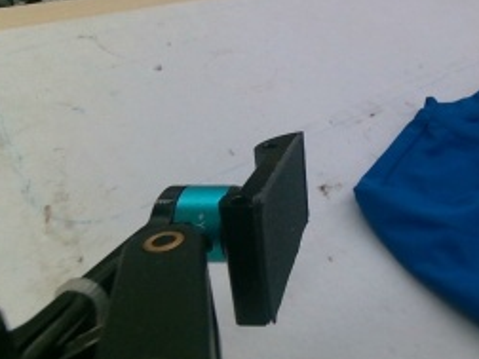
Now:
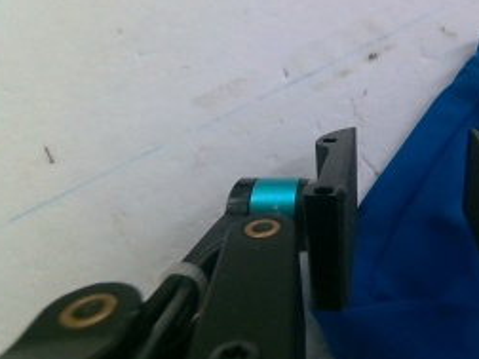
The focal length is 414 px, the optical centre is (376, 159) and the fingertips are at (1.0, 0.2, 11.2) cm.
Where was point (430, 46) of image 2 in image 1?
[401, 110]
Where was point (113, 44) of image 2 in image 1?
[250, 112]
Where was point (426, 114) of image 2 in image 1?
[399, 134]
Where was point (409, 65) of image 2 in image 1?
[390, 118]
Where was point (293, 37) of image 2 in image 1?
[332, 107]
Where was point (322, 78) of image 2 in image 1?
[348, 124]
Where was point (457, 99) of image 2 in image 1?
[413, 126]
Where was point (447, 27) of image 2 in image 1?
[409, 102]
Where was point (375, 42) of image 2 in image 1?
[373, 109]
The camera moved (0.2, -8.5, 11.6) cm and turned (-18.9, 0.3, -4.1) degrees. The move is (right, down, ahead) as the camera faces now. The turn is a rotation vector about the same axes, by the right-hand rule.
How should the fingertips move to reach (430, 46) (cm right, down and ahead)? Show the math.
Match in image 1: (401, 110)
Lens distortion: small
Corrected for the turn = (401, 110) rotated by (18.9, -0.3, 4.1) degrees = (410, -37)
Disparity in y = -37 - 46 = -83 px
Pixels from centre = -37 - 159 = -196 px
Depth = (focal length × move down - pixels from centre × move ahead) / disparity = (414 × (-8.5) - (-196) × 11.6) / (-83) = (-3519 - (-2273.6)) / (-83) = -1245.4 / (-83) = 15.0 cm
Right of the camera = (x - centre x) × depth / focal length = (430 - 376) × 15.0 / 414 = 2.0 cm
Down from the camera = (y - centre y) × depth / focal length = (46 - 159) × 15.0 / 414 = -4.1 cm
Offset = (right, down, depth) - fingertips = (2.0, -4.1, 15.0) - (1.0, 0.2, 11.2) = (1.0, -4.3, 3.8) cm
Would the fingertips close on that exact spot? no
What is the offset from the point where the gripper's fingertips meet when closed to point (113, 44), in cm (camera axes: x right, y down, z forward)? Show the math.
Match in image 1: (250, 112)
Lens distortion: small
Corrected for the turn = (250, 112) rotated by (18.9, -0.3, 4.1) degrees = (244, -48)
Disparity in x = 244 - 113 = 131 px
Pixels from centre = 244 - 376 = -132 px
Depth = (focal length × move right - pixels from centre × move ahead) / disparity = (414 × 0.2 - (-132) × 11.6) / 131 = (82.8 - (-1531.2)) / 131 = 1614 / 131 = 12.3 cm
Right of the camera = (x - centre x) × depth / focal length = (113 - 376) × 12.3 / 414 = -7.8 cm
Down from the camera = (y - centre y) × depth / focal length = (44 - 159) × 12.3 / 414 = -3.4 cm
Offset = (right, down, depth) - fingertips = (-7.8, -3.4, 12.3) - (1.0, 0.2, 11.2) = (-8.8, -3.6, 1.1) cm
Would the fingertips close on that exact spot? no
